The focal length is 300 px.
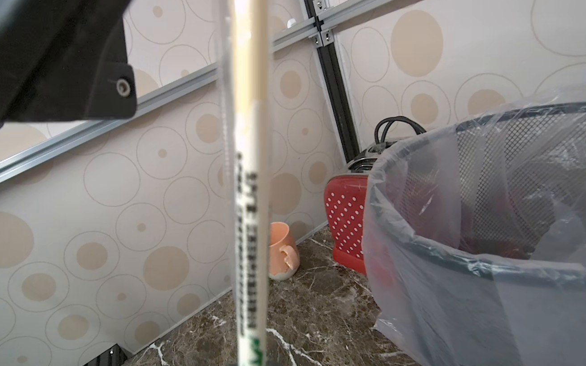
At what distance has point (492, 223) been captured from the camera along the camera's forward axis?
395 millimetres

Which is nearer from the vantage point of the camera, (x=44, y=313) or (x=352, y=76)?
(x=44, y=313)

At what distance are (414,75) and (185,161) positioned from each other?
18.98 inches

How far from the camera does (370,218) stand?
0.916ft

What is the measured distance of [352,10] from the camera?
0.636m

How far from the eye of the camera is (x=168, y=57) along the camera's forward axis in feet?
1.937

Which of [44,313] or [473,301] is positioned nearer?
[473,301]

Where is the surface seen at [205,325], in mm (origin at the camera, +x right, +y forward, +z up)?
(-186, 599, -282)

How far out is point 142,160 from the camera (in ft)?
1.958

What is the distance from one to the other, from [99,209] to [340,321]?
0.510 meters

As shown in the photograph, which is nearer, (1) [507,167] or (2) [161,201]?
(1) [507,167]

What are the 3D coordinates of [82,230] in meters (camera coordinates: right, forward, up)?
(-0.431, 0.558, -0.090)

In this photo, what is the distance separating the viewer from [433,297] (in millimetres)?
231

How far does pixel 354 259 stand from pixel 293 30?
0.475m

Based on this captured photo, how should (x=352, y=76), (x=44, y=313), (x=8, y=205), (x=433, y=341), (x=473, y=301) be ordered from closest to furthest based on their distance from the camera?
(x=473, y=301) → (x=433, y=341) → (x=8, y=205) → (x=44, y=313) → (x=352, y=76)

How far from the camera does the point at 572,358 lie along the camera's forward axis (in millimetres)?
185

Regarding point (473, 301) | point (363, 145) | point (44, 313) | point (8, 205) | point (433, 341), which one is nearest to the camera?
point (473, 301)

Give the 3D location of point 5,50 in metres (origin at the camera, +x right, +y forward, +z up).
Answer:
(-0.057, 0.055, 0.025)

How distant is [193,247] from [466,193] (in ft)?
1.802

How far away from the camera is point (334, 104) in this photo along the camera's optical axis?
795 mm

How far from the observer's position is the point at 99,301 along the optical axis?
0.597 meters

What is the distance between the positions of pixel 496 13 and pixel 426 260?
413mm

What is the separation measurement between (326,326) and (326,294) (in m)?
0.070
